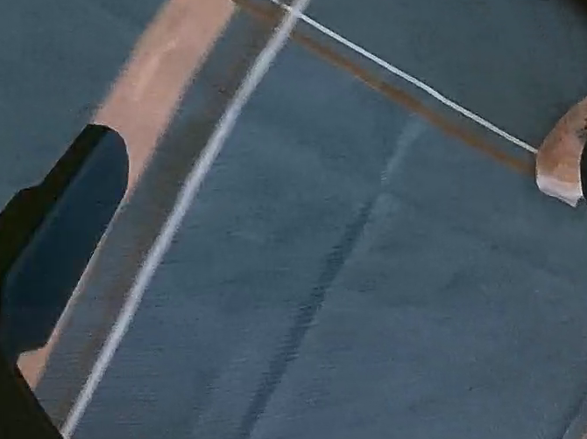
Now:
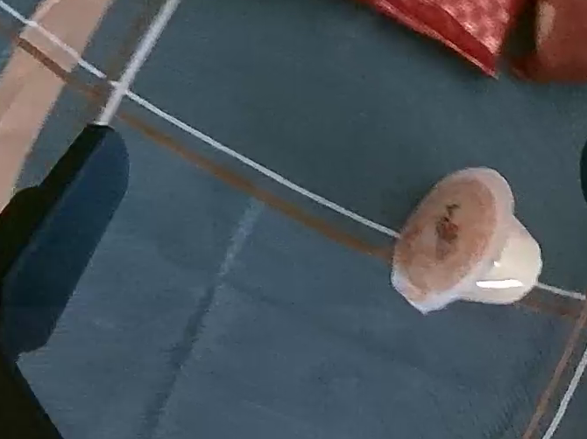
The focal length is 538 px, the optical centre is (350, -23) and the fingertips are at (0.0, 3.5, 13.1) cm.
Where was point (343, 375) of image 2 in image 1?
[482, 281]
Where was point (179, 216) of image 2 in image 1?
[344, 129]
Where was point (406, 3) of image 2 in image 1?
out of view
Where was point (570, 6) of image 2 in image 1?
out of view
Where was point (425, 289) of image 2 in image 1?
[574, 181]
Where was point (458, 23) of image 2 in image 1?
out of view
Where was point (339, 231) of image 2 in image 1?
[488, 145]
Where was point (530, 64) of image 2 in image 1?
out of view
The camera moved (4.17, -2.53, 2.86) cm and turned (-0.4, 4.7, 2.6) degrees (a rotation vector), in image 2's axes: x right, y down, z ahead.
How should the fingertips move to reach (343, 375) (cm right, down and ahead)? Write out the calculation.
In image 1: (482, 281)
Lens distortion: too large to triangulate
Estimated depth ~ 14.4 cm
Right of the camera ~ -0.2 cm
Down from the camera ~ 13.4 cm
From the fingertips = (right, down, depth) - fingertips = (-0.2, 13.4, 14.4) - (0.0, 3.5, 13.1) = (-0.2, 9.9, 1.3) cm
Is that point where the fingertips would close? no
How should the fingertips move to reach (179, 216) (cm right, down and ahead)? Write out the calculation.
In image 1: (344, 129)
Lens distortion: too large to triangulate
Estimated depth ~ 15.8 cm
Right of the camera ~ -5.6 cm
Down from the camera ~ 7.9 cm
From the fingertips = (right, down, depth) - fingertips = (-5.6, 7.9, 15.8) - (0.0, 3.5, 13.1) = (-5.6, 4.4, 2.7) cm
Is that point where the fingertips would close? no
